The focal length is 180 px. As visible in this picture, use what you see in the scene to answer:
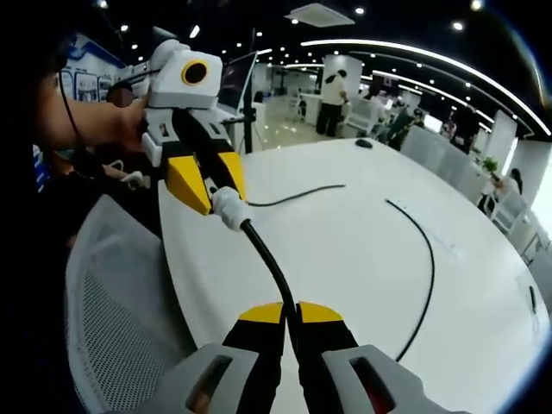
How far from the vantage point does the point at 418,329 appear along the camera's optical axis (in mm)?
205

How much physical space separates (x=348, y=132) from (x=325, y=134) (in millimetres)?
511

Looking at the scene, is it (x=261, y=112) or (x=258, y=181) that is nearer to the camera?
(x=258, y=181)

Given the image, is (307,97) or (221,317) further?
(307,97)

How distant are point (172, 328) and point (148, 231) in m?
0.20

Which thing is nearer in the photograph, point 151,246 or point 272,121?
point 151,246

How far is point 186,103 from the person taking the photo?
0.14 meters

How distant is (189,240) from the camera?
325 mm

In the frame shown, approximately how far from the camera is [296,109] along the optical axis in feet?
13.76

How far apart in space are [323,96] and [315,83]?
247.6cm

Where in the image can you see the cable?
[268, 260]

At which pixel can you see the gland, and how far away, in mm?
(226, 208), 115 mm

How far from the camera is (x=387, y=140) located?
227.3cm

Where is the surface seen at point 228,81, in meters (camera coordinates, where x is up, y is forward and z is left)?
(0.542, 0.572, 0.225)

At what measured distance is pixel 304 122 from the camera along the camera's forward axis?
4.01 metres

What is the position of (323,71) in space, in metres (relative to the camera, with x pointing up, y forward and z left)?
(4.536, 4.343, -1.249)

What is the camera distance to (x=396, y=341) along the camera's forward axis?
195 millimetres

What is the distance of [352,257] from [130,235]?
1.357ft

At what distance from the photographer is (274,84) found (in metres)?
4.91
